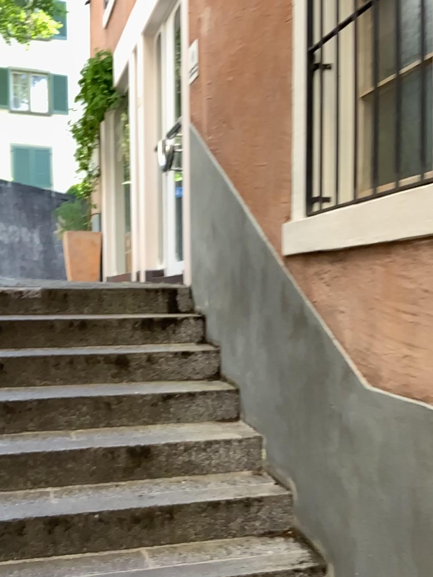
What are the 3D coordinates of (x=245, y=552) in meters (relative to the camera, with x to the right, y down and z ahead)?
(0.11, 0.95, 2.34)

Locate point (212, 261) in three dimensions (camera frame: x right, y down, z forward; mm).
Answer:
(-26, -148, 3660)

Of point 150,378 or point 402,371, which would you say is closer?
point 402,371

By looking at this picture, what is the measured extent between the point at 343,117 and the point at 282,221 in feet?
1.48

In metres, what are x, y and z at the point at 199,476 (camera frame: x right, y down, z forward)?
(-0.07, 0.78, 2.70)

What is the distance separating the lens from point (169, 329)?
3751 millimetres

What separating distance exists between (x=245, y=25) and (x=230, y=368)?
1638 mm

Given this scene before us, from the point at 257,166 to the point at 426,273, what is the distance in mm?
1327

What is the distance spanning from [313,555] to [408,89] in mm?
1635

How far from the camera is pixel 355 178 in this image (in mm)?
2266

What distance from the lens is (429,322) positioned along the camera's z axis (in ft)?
5.79

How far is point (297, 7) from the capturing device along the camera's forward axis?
8.29 ft

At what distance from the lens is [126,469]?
268 centimetres

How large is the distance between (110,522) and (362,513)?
959 millimetres

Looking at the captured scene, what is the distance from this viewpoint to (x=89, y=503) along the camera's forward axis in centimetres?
242

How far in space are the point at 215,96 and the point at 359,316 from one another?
6.28 feet

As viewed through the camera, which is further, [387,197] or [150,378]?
[150,378]

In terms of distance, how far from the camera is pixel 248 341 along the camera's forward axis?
308cm

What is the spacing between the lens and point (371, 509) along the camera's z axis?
201 centimetres

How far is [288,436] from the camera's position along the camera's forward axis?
8.68 feet
